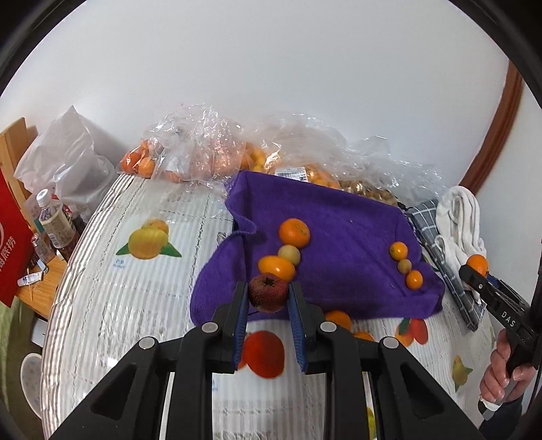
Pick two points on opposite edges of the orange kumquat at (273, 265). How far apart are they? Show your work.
Physical size: about 4.3 cm
Edge pixels: (259, 261), (295, 273)
Apparent size = sqrt((295 - 259)^2 + (273 - 261)^2) = 38 px
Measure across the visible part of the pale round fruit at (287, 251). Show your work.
Physical size: about 2.7 cm
Edge pixels: (280, 247), (300, 259)
Apparent size = sqrt((300 - 280)^2 + (259 - 247)^2) = 23 px
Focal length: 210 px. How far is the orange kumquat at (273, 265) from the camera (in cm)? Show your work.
Depth = focal length * physical size / apparent size = 210 * 4.3 / 38 = 23.8 cm
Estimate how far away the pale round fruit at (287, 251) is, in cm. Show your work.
Depth = focal length * physical size / apparent size = 210 * 2.7 / 23 = 24.7 cm
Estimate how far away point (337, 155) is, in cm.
37.1
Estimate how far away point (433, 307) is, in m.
0.242
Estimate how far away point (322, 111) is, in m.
0.362
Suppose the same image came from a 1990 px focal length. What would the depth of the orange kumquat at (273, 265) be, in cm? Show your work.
Depth = focal length * physical size / apparent size = 1990 * 4.3 / 38 = 225.2 cm
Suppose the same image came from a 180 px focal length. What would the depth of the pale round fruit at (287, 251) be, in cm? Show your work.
Depth = focal length * physical size / apparent size = 180 * 2.7 / 23 = 21.1 cm
